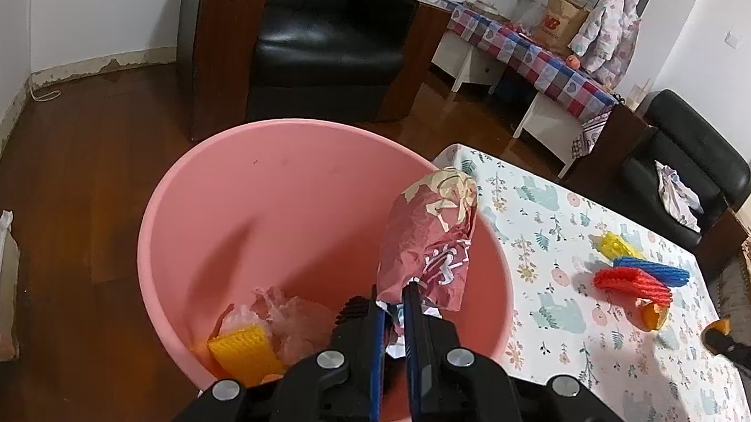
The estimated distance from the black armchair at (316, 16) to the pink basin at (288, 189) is 118.0 centimetres.
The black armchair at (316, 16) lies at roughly 116.4 centimetres from the camera.
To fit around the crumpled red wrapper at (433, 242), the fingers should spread 3.8 centimetres.
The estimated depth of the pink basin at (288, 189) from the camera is 27.8 centimetres.
